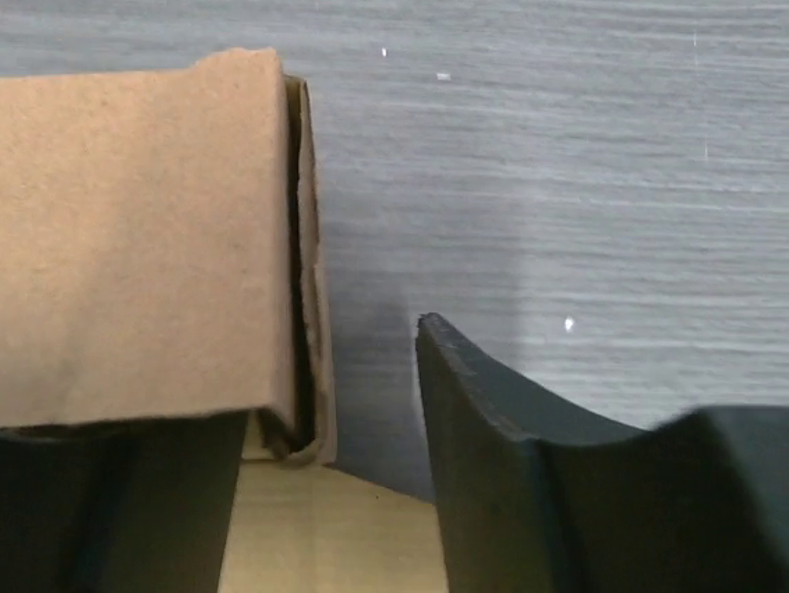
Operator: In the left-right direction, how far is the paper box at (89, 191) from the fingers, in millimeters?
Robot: Left 37 millimeters
